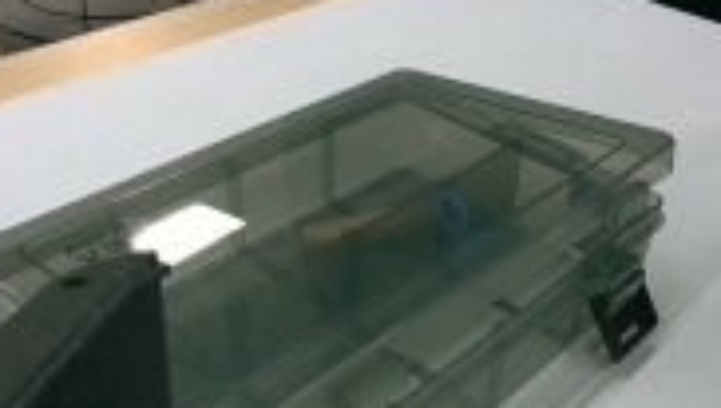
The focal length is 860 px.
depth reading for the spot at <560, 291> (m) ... 0.267
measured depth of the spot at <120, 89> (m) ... 0.464
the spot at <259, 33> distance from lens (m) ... 0.536
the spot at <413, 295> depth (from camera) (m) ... 0.329
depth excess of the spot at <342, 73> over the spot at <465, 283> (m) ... 0.254
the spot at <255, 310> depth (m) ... 0.267
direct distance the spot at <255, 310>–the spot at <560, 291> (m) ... 0.095
